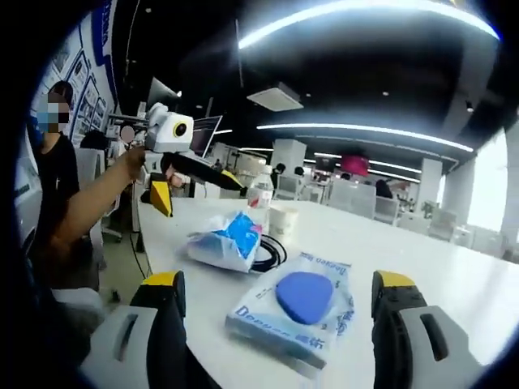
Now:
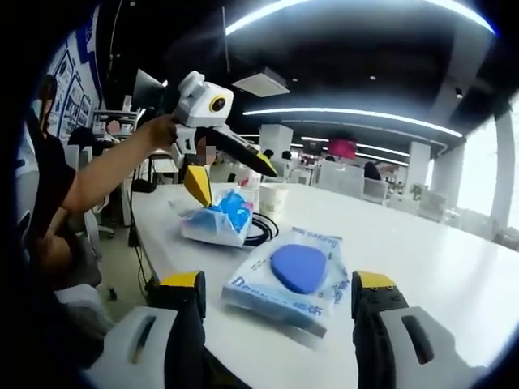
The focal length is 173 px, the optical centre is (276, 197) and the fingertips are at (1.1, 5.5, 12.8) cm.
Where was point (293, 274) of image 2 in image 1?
[298, 304]
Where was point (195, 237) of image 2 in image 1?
[202, 259]
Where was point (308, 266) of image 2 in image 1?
[314, 295]
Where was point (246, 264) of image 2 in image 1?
[252, 292]
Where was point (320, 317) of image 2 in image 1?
[321, 350]
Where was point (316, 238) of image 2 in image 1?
[324, 265]
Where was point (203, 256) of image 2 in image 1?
[209, 279]
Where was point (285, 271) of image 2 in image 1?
[289, 301]
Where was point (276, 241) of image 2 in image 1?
[283, 268]
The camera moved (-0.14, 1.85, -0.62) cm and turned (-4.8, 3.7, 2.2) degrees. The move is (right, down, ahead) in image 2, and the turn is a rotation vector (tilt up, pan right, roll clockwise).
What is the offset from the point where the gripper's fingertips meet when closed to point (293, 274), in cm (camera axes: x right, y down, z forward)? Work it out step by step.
Same point in image 1: (298, 304)
Lens distortion: too large to triangulate
Depth ≈ 19.5 cm
Right of the camera ≈ 2.1 cm
Down from the camera ≈ 9.4 cm
Offset = (right, down, depth) - fingertips = (2.1, 9.4, 19.5) - (1.1, 5.5, 12.8) = (1.0, 3.9, 6.7) cm
Between the fingers? no
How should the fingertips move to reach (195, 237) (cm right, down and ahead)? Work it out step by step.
Same point in image 1: (202, 259)
Lens distortion: too large to triangulate
Depth ≈ 23.5 cm
Right of the camera ≈ -12.2 cm
Down from the camera ≈ 6.0 cm
Offset = (right, down, depth) - fingertips = (-12.2, 6.0, 23.5) - (1.1, 5.5, 12.8) = (-13.3, 0.5, 10.7) cm
Between the fingers? no
